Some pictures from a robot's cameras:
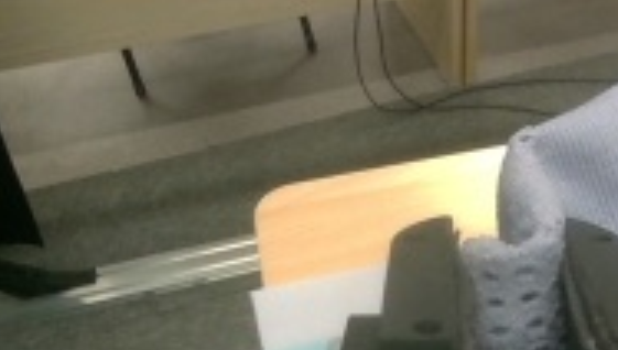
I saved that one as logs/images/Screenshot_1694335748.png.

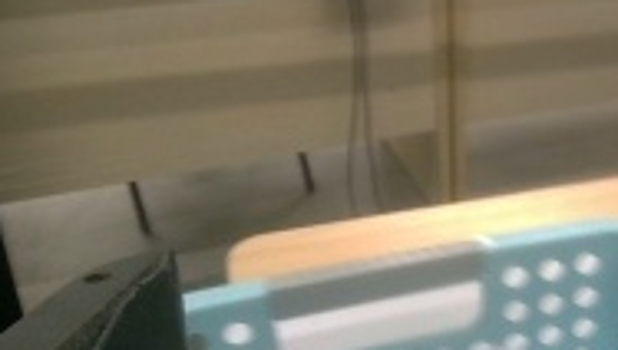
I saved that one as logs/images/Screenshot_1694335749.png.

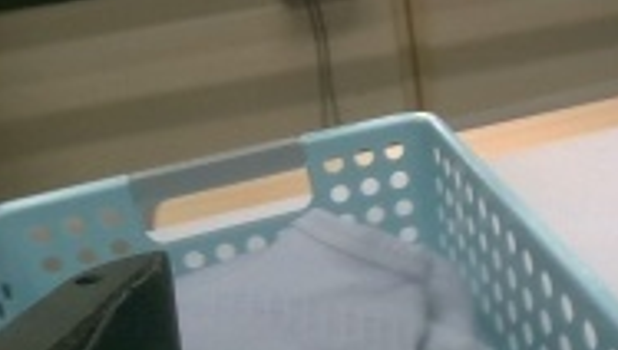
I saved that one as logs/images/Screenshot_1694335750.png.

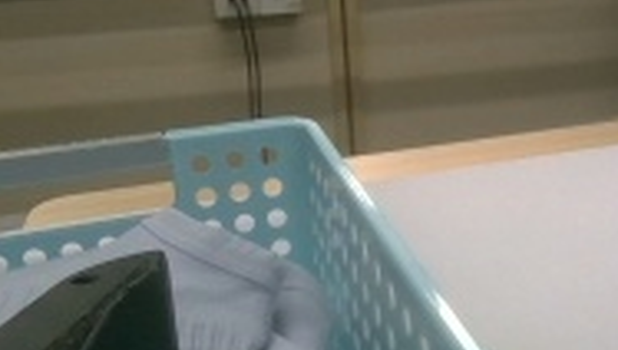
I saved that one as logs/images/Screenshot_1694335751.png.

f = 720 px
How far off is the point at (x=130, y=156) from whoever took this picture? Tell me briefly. Around 0.33 meters.
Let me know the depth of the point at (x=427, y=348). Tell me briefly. Around 0.18 meters.
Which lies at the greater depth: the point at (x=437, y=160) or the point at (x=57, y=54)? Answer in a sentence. It would be the point at (x=57, y=54).
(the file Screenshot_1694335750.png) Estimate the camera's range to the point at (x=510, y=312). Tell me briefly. Depth: 0.27 meters.
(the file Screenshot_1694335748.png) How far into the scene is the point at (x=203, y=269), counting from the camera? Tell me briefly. Somewhere near 1.29 meters.
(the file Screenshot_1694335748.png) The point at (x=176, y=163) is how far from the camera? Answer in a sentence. It's roughly 1.51 meters from the lens.
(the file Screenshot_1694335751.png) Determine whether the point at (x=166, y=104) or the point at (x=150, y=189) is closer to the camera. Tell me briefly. Closer: the point at (x=150, y=189)
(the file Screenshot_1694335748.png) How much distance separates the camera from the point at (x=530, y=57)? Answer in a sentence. It's about 1.67 meters away.
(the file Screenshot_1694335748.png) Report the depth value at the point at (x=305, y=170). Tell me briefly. Somewhere near 1.45 meters.
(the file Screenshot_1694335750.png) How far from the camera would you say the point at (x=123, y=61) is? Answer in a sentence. It's 1.44 meters away.
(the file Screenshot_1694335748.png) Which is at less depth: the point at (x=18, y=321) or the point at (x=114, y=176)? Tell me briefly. the point at (x=18, y=321)
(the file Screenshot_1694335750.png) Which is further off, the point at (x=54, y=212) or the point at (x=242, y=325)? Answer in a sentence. The point at (x=54, y=212) is deeper.
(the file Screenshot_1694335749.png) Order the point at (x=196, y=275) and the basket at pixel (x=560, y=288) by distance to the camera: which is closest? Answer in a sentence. That's the basket at pixel (x=560, y=288).
